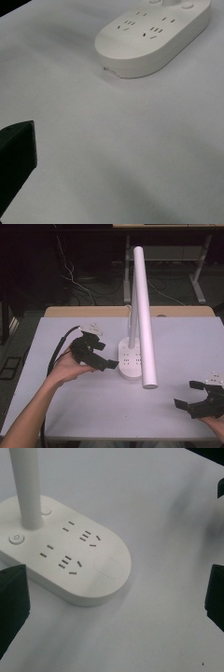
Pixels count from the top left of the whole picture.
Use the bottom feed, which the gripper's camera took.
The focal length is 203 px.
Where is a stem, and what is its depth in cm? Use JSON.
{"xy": [27, 486], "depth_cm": 18.7}
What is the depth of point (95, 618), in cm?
23.0
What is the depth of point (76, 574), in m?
0.22
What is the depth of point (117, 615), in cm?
23.6
